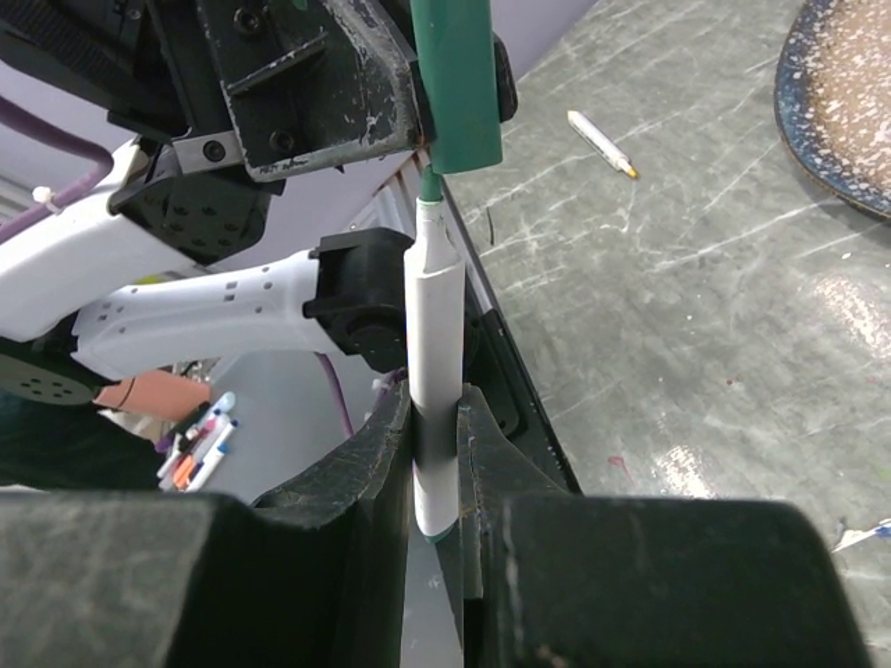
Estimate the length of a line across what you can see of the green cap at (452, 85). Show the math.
True size ≈ 1.2 cm
Edge pixels: (425, 87), (496, 82)
Size in the image = sqrt((496 - 425)^2 + (87 - 82)^2) = 71 px
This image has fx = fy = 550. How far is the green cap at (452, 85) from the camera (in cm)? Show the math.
Distance = focal length * true size / size in the image = 550 * 1.2 / 71 = 9.3 cm
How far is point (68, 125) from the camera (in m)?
0.53
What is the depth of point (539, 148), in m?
0.52
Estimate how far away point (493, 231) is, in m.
0.51
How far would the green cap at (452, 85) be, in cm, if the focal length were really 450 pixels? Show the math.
Distance = focal length * true size / size in the image = 450 * 1.2 / 71 = 7.6 cm
